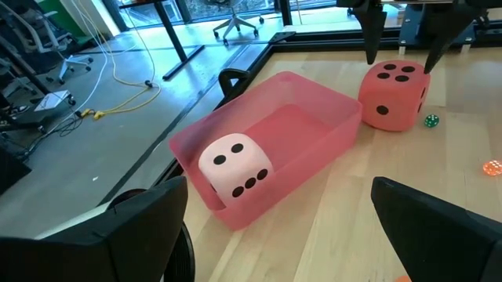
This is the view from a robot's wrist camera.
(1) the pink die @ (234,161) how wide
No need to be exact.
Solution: 3 in.
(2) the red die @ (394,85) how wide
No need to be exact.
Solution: 4 in.
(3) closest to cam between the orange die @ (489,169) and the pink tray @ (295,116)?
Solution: The orange die.
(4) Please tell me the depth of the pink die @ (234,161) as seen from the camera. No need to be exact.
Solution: 13 in.
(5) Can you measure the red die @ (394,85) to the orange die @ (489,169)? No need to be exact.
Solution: 6 in.
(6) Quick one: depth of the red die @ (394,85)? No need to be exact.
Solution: 14 in.
